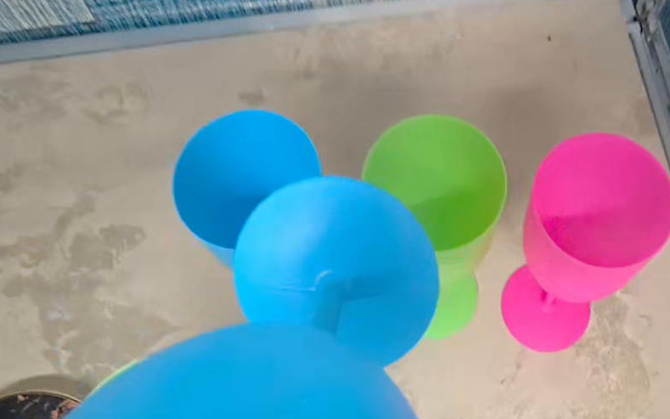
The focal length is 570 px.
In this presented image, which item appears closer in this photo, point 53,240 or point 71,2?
point 53,240

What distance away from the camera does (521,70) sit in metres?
0.560

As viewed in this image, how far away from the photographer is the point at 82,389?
48.3cm

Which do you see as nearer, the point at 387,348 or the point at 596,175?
the point at 387,348

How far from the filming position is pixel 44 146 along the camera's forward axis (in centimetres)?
59.2

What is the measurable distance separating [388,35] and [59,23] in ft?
1.050

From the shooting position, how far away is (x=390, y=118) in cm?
55.5

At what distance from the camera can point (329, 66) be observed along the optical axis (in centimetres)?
59.1

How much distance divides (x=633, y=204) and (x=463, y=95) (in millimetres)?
257

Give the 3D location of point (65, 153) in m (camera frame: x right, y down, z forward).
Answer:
(-0.229, -0.039, 0.587)

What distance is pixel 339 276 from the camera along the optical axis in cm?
21.0

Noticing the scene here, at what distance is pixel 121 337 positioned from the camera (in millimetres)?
498

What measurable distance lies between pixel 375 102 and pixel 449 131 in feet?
0.720

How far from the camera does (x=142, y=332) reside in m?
0.497

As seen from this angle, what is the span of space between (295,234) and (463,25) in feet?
1.461

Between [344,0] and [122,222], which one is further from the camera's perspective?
[344,0]

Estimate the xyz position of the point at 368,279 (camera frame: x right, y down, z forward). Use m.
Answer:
(0.013, 0.024, 0.209)
